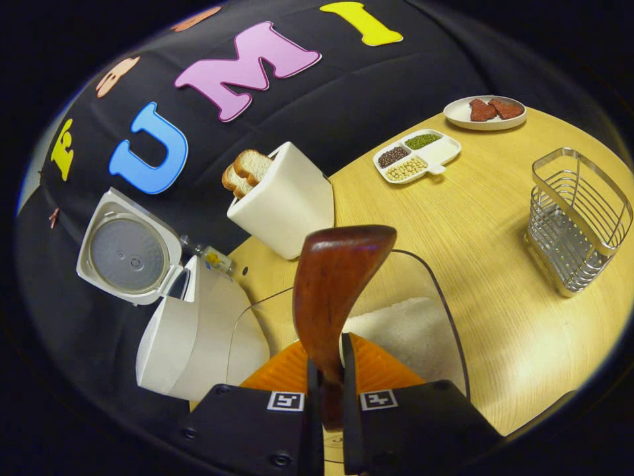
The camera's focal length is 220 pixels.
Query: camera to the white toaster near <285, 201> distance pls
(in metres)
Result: 0.314 m
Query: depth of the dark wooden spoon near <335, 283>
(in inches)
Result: 2.9 in
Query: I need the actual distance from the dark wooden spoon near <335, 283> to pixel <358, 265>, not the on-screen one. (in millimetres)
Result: 11 mm
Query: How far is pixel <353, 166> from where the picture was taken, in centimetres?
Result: 51.1 cm
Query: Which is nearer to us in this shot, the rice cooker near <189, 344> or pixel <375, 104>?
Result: the rice cooker near <189, 344>
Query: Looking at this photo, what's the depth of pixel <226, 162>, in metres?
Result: 0.578 m
